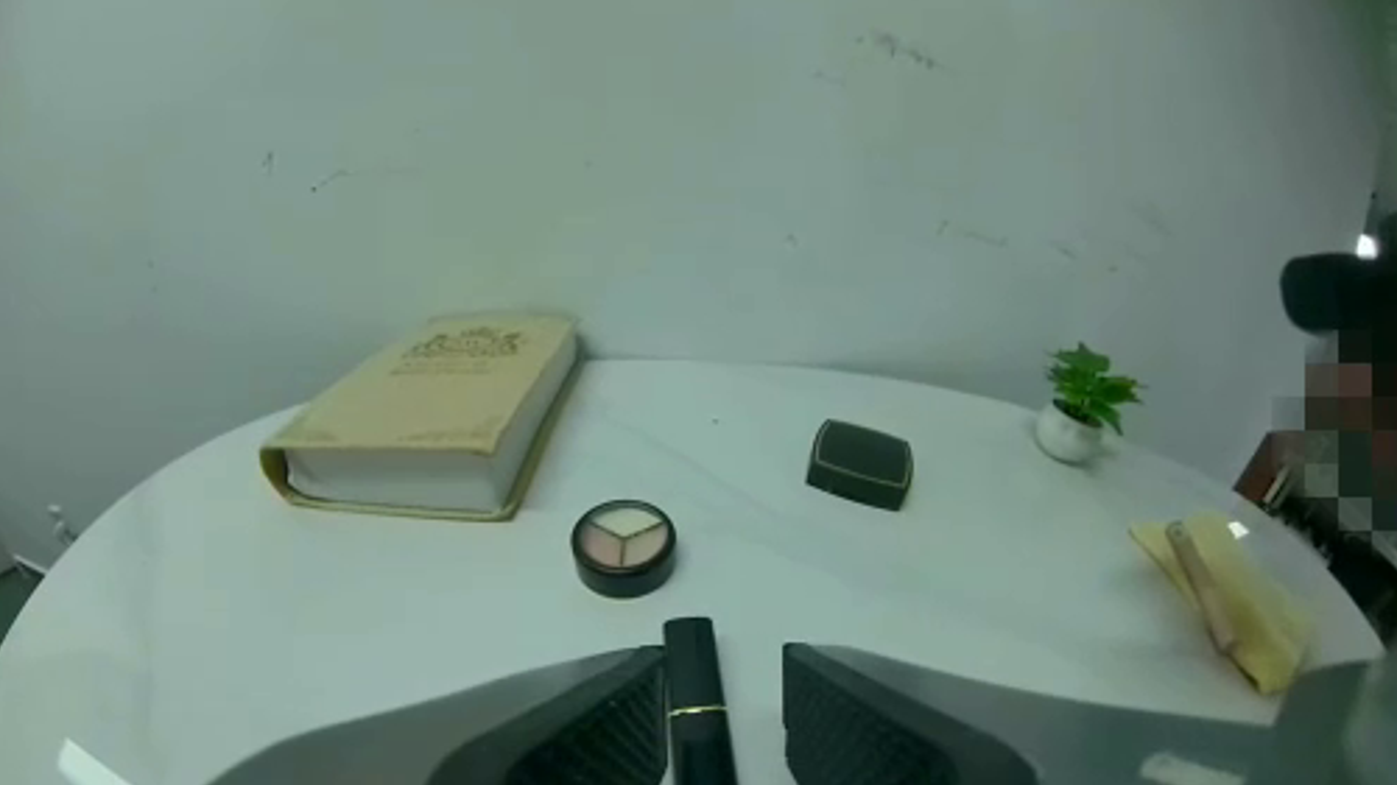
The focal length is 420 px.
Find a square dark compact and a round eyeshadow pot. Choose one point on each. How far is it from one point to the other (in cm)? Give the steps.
Square dark compact: at (856, 462), depth ≈ 26.5 cm
Round eyeshadow pot: at (624, 543), depth ≈ 19.1 cm
Gap across the image ≈ 13.6 cm
Depth gap = 26.5 - 19.1 = 7.4 cm
Straight-line distance = √(gap across the image² + depth gap²) = √(13.6² + 7.4²) = 15.5 cm
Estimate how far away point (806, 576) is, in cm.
20.7
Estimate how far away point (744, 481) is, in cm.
26.8
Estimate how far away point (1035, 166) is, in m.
0.341
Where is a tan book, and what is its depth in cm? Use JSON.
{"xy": [440, 423], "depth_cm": 20.2}
